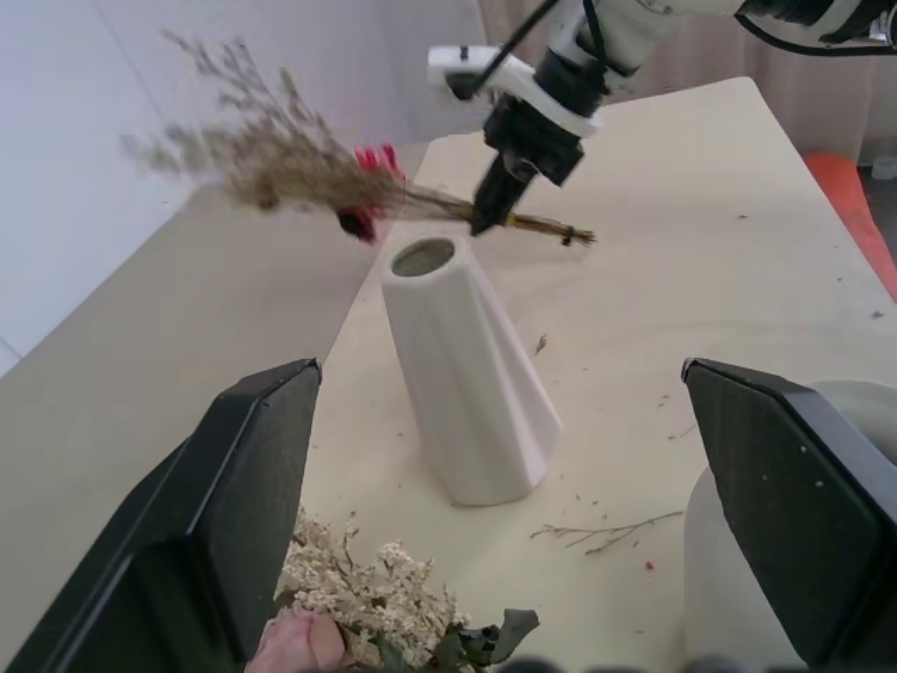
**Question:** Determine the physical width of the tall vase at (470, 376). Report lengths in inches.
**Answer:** Probably around 2.4 inches.

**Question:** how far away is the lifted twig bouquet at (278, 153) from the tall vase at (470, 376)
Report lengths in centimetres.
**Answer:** roughly 19.9 centimetres

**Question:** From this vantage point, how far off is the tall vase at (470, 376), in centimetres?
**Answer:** Around 25.8 centimetres.

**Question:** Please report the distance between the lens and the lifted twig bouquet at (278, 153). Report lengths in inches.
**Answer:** Its depth is about 13.7 inches.

